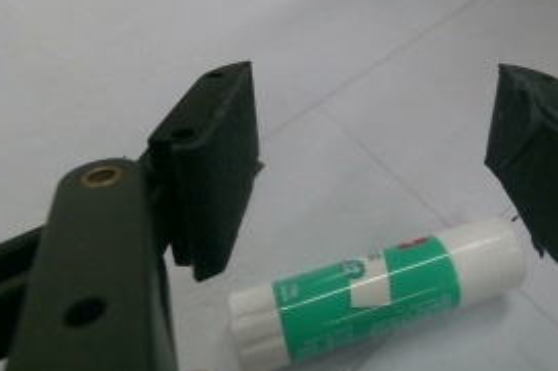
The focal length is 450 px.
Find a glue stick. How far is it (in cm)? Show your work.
Location: (300, 316)
Endpoints: (233, 338), (518, 243)
Size in pixels = √((518 − 233)² + (338 − 243)²) = 300 px
Actual size ≈ 9.5 cm
Depth = focal length × actual size / size in pixels = 450 × 9.5 / 300 = 14.2 cm
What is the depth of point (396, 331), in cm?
15.5
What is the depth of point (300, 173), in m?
0.19
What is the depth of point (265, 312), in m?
0.13
